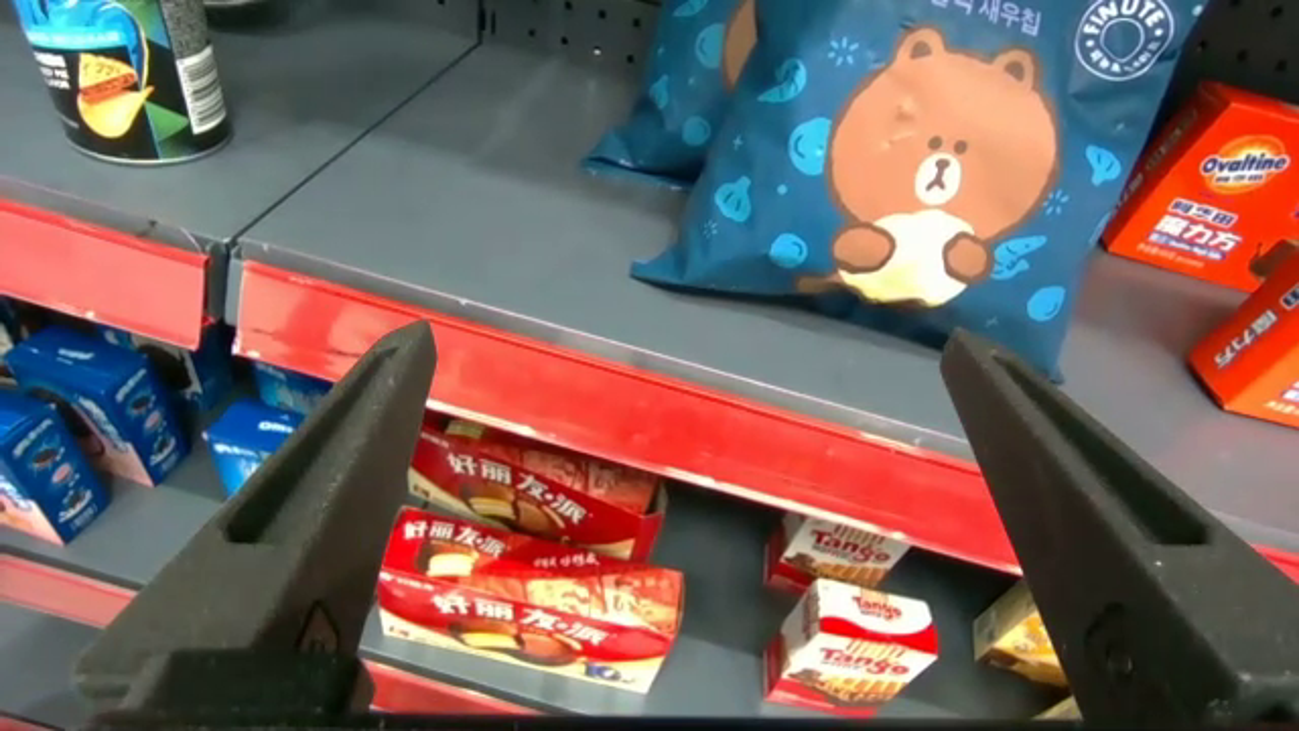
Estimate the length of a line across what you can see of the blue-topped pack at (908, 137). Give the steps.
Real size ≈ 15.4 cm
Edges: (733, 98), (1121, 186)
Size in pixels = sqrt((1121 - 733)^2 + (186 - 98)^2) = 398 px
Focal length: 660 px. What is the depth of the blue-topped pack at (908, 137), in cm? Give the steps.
Depth = focal length * real size / size in pixels = 660 * 15.4 / 398 = 25.5 cm
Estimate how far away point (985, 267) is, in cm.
25.4
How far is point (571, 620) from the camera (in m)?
0.482
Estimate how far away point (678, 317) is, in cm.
27.8
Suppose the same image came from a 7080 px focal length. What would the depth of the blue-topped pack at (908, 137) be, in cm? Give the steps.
Depth = focal length * real size / size in pixels = 7080 * 15.4 / 398 = 273.9 cm
